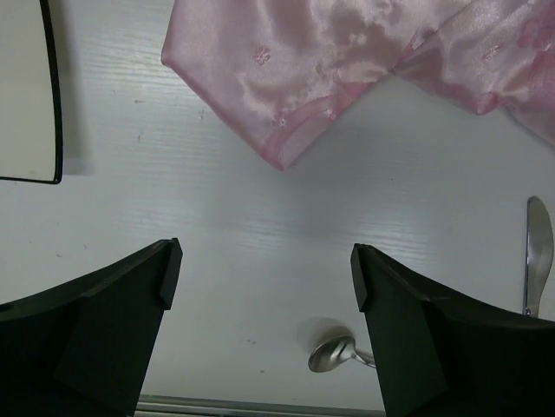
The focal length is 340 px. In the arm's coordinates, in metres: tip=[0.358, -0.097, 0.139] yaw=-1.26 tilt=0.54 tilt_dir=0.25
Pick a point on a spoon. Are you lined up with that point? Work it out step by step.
Spoon: at (340, 349)
Spot straight below the gripper: (264, 181)
Gap right in the picture ≈ 0.069 m
Gap up in the picture ≈ -0.163 m
Picture right, in the arm's axes = (cos(yaw), sin(yaw)) = (cos(-1.26), sin(-1.26)) = (0.306, -0.952)
Picture up, in the arm's axes = (-sin(yaw), cos(yaw)) = (0.952, 0.306)
Move = gap right × picture right + gap up × picture up = 0.069 × (0.306, -0.952) + (-0.163) × (0.952, 0.306) = (-0.134, -0.116) m
Goal = tip + move = (0.358, -0.097) + (-0.134, -0.116) = (0.224, -0.213) m
Length of the move = √((-0.134)² + (-0.116)²) = 0.177 m
Lined up (within 0.02 m)? 0.177 ≥ 0.02, so no
